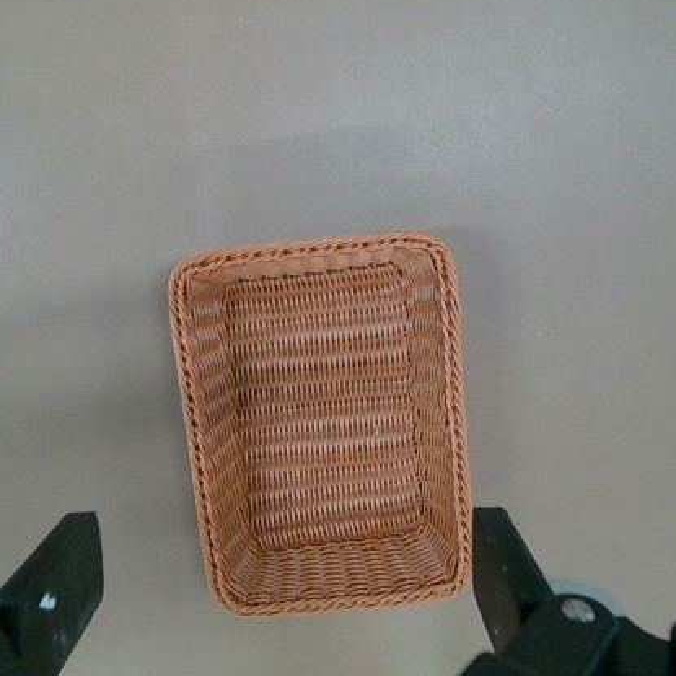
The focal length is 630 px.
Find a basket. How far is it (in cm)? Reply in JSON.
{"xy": [316, 349], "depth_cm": 59.3}
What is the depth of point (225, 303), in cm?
59.0
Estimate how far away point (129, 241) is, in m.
0.589
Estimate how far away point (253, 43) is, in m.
0.559
